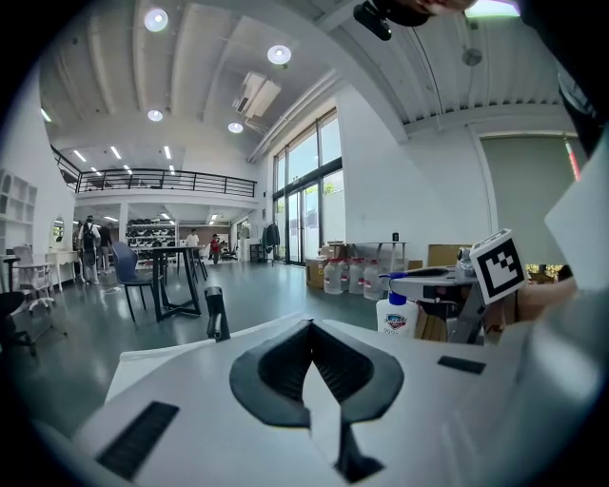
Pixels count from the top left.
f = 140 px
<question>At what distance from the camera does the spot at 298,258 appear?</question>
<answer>About 15 feet.</answer>
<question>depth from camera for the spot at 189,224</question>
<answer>About 19 feet.</answer>
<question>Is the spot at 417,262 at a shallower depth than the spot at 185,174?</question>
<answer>Yes.</answer>
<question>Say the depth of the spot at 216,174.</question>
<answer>About 16 feet.</answer>
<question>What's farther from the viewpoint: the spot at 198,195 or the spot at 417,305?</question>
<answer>The spot at 198,195.</answer>
